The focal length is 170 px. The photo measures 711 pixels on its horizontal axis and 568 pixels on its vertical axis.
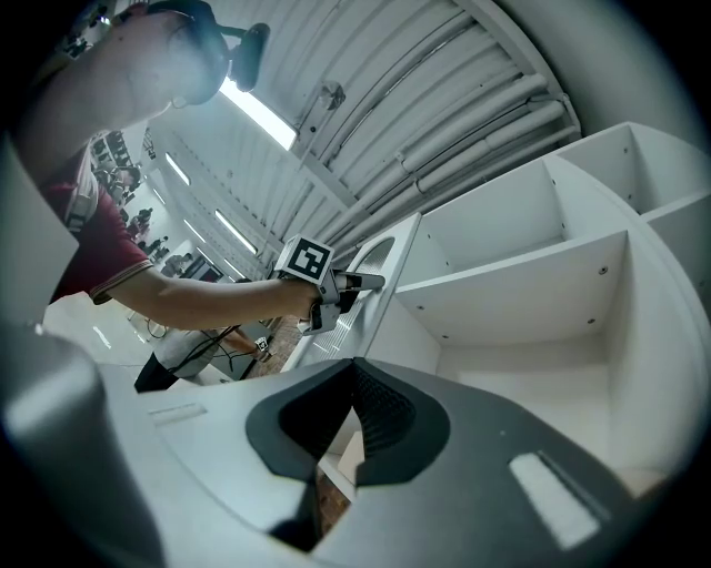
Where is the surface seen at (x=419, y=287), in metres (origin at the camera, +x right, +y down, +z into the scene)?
(0.115, 0.015, 0.294)

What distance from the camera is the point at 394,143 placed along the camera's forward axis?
112.2cm

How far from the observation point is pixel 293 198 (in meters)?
2.055

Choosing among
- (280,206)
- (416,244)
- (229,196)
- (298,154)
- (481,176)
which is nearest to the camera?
(416,244)

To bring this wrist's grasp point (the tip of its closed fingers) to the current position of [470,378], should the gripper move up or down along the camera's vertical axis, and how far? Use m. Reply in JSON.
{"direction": "down", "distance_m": 0.178}

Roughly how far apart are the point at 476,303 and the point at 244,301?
0.373 m

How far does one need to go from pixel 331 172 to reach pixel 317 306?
1.737 meters

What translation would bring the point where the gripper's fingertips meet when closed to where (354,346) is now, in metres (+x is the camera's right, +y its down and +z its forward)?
(0.005, 0.063, 0.171)

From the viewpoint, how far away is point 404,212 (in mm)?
1183

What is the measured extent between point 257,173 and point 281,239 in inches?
49.50

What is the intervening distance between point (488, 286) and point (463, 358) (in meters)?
0.243

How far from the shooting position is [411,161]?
0.865 m

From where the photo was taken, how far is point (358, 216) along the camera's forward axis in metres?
1.607

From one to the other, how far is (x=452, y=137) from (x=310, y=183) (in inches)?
62.02

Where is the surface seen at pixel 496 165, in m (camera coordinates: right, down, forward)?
(0.772, -0.630, 0.656)

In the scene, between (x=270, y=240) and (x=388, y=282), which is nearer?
(x=388, y=282)

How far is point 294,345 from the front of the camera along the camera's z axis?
4.723ft

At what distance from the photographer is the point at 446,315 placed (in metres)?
0.316

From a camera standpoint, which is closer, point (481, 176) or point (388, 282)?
point (388, 282)

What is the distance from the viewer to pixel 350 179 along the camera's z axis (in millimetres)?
1541

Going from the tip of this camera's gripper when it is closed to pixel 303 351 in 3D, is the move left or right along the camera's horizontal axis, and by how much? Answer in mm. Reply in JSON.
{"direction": "left", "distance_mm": 137}

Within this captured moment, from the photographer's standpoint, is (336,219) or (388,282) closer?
(388,282)

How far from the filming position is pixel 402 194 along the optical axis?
1066mm

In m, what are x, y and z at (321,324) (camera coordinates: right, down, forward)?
(-0.058, 0.076, 0.275)

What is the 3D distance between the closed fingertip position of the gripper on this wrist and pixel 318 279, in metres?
0.162

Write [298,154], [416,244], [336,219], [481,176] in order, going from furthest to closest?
[336,219] > [298,154] > [481,176] > [416,244]

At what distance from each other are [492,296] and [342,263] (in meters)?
1.877
